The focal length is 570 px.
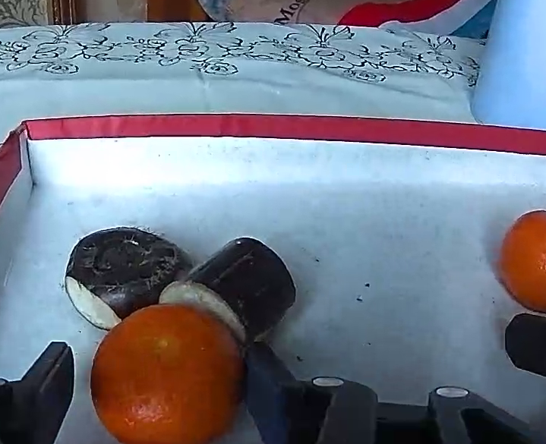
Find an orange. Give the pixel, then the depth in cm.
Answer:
(167, 380), 14.0 cm

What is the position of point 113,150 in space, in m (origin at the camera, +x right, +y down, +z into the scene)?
(-0.074, -0.034, 0.258)

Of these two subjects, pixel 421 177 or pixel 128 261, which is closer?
pixel 128 261

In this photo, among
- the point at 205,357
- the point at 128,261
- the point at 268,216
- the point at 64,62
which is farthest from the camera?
the point at 64,62

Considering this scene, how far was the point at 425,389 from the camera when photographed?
18.8 centimetres

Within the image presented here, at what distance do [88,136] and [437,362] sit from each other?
0.18m

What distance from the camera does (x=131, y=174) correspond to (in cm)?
26.5

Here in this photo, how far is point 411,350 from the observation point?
0.666ft

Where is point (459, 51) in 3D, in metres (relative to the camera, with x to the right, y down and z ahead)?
(0.202, -0.175, 0.558)

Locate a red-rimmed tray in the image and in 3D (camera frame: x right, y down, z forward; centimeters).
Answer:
[317, 130], at (2.3, -4.5, 27.9)

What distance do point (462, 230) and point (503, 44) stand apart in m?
0.18

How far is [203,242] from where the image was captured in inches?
9.44

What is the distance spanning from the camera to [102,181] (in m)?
0.26

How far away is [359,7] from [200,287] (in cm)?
99.7

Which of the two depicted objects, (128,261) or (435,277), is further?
(435,277)

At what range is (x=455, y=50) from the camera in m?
0.56

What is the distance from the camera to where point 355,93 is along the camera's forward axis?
0.41m

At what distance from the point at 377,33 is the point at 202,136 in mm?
374

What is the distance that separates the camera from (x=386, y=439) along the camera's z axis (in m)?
0.10
